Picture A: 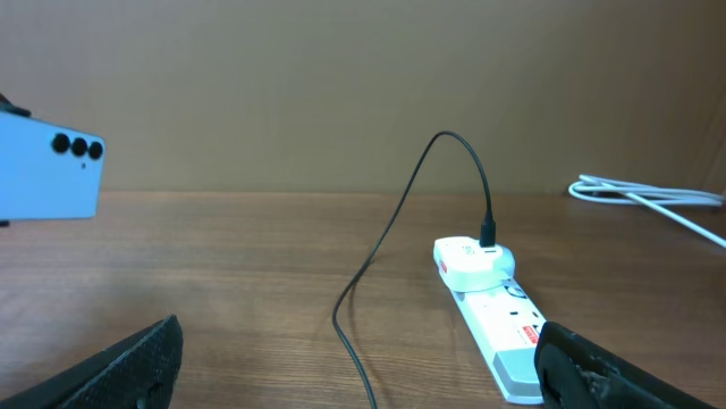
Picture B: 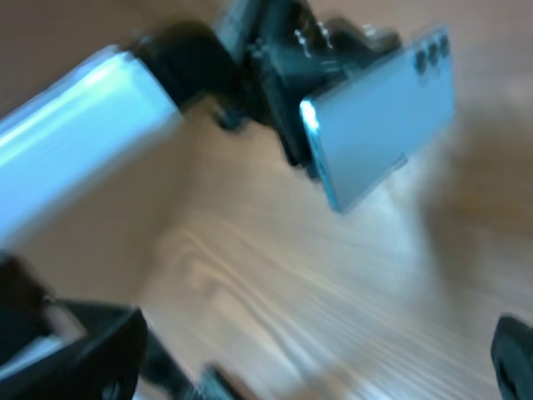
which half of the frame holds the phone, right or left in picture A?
Left
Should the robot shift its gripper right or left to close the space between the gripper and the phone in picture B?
Right
